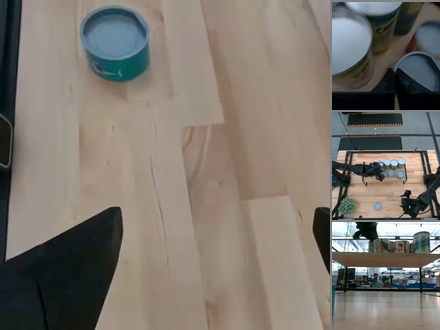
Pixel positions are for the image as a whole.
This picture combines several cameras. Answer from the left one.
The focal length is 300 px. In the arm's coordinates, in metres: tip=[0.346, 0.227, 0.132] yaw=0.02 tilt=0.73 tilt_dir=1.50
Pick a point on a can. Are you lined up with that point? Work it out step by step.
Can: at (114, 42)
Going straight down, the gripper lands at: (192, 254)
Gap right in the picture ≈ -0.076 m
Gap up in the picture ≈ 0.188 m
Picture right, in the arm's axes = (cos(yaw), sin(yaw)) = (cos(0.02), sin(0.02)) = (1.000, 0.020)
Picture up, in the arm's axes = (-sin(yaw), cos(yaw)) = (-0.020, 1.000)
Move = gap right × picture right + gap up × picture up = -0.076 × (1.000, 0.020) + 0.188 × (-0.020, 1.000) = (-0.080, 0.186) m
Goal = tip + move = (0.346, 0.227) + (-0.080, 0.186) = (0.266, 0.413) m
Length of the move = √((-0.080)² + 0.186²) = 0.202 m
Lined up (within 0.02 m)? 0.202 ≥ 0.02, so no
